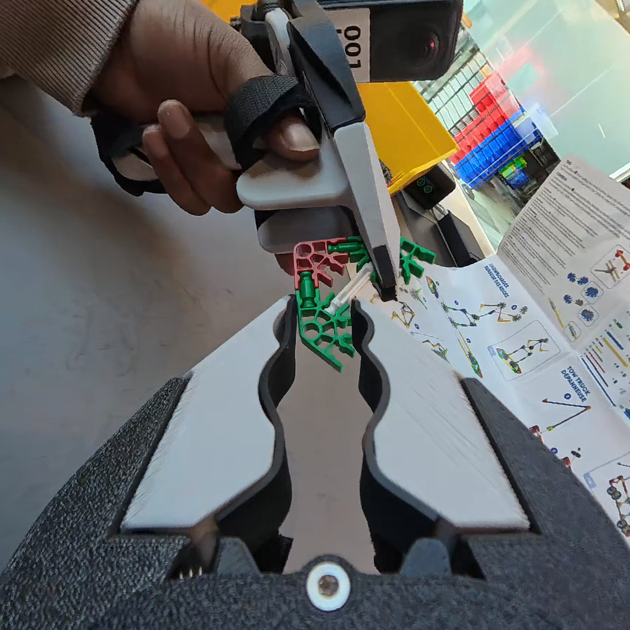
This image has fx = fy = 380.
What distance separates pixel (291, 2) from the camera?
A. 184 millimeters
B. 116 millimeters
A
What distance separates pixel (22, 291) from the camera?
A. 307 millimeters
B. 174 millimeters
B
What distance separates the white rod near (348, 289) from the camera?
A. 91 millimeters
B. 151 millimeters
B
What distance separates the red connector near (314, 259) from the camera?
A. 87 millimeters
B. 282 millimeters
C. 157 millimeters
C
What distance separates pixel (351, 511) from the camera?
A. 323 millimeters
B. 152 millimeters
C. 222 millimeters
C
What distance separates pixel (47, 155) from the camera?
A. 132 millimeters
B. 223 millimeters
B
